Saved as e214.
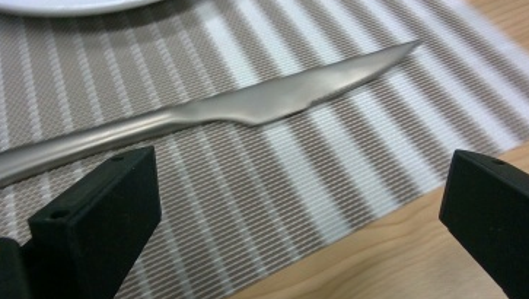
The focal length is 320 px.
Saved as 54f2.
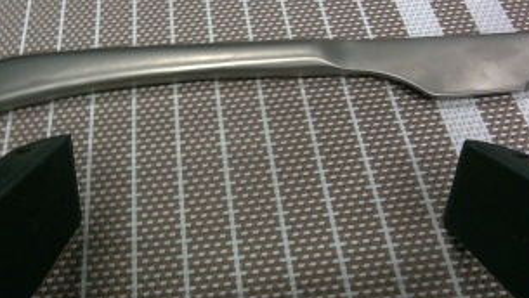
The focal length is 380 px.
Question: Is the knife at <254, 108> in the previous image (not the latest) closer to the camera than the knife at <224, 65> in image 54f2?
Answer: no

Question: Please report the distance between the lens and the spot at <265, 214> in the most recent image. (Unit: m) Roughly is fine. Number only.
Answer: 0.10

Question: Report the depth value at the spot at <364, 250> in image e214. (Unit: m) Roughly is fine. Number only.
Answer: 0.12

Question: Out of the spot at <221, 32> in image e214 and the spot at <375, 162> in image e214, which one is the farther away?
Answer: spot at <221, 32> in image e214

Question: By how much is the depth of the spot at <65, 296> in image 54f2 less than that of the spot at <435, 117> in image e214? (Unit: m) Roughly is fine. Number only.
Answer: 0.06

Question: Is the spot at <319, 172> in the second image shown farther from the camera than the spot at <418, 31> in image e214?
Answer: no

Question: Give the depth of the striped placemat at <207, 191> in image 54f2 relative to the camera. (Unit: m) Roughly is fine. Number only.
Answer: 0.10

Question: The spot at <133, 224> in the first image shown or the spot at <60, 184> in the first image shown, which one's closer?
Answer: spot at <133, 224> in the first image shown

